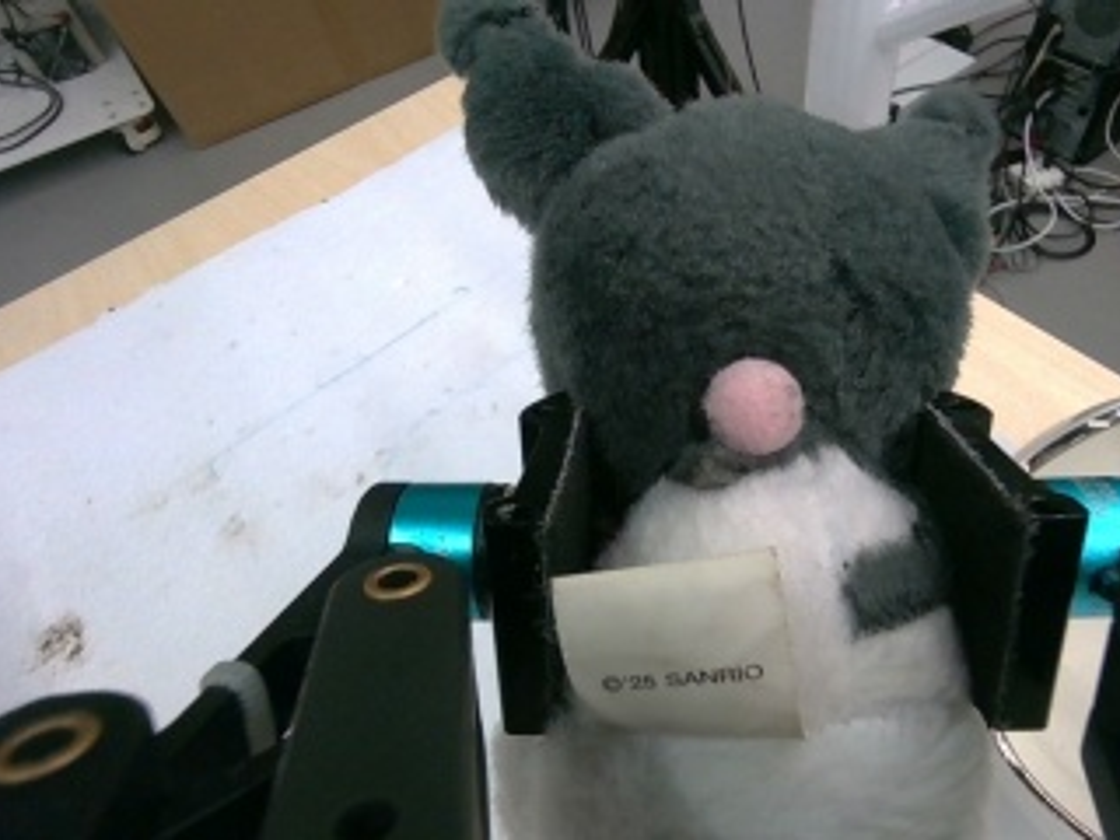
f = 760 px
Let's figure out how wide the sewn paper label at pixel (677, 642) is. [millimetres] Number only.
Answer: 20
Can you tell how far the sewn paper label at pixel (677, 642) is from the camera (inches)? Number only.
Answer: 2.7
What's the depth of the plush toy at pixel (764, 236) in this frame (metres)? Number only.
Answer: 0.079
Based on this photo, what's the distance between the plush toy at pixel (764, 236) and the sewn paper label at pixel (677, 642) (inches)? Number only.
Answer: 1.6
